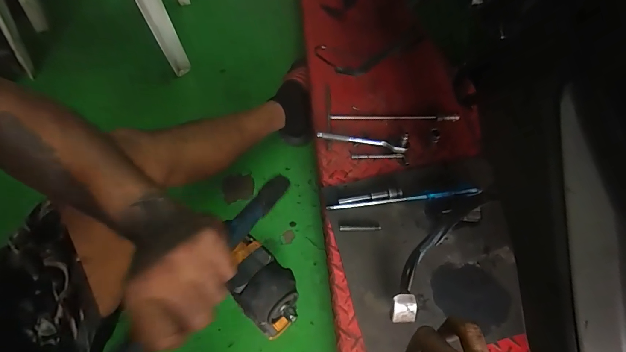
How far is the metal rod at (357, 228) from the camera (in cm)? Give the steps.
Edge pixels: (339, 228), (381, 228)
Actual span across the view ~ 7.8 cm
Span in the image = 381 - 339 = 42 px
Focal length ~ 330 px
Distance from the camera = focal length * actual span / span in the image = 330 * 7.8 / 42 = 61.3 cm
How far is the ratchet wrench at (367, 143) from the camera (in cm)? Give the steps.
Edge pixels: (316, 132), (407, 150)
Actual span across the view ~ 19.3 cm
Span in the image = sqrt((407 - 316)**2 + (150 - 132)**2) = 93 px
Distance from the camera = focal length * actual span / span in the image = 330 * 19.3 / 93 = 68.5 cm
